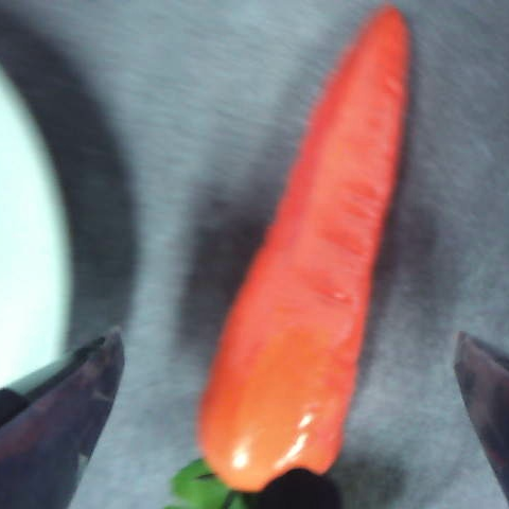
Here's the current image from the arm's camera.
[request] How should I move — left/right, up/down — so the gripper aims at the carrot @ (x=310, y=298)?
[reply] 0.005 meters right; 0.016 meters up
